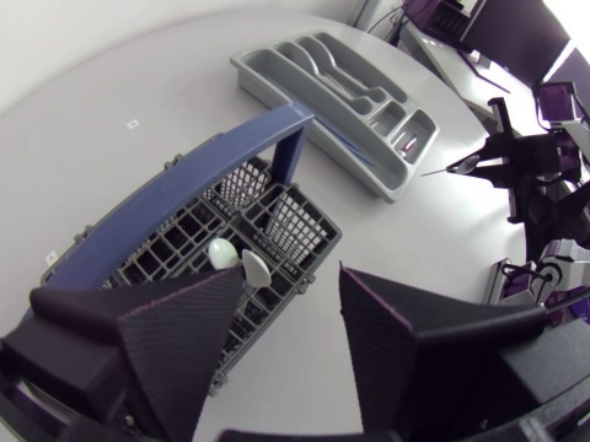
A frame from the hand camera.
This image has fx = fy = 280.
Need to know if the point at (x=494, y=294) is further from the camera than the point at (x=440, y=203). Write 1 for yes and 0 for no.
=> 0
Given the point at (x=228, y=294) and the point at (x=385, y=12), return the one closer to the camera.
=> The point at (x=228, y=294) is closer.
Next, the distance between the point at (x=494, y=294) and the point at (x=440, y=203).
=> Straight line: 196 millimeters.
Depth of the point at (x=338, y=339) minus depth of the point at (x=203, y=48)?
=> About -171 millimeters.
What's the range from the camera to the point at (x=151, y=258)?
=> It's roughly 186 millimeters from the lens.
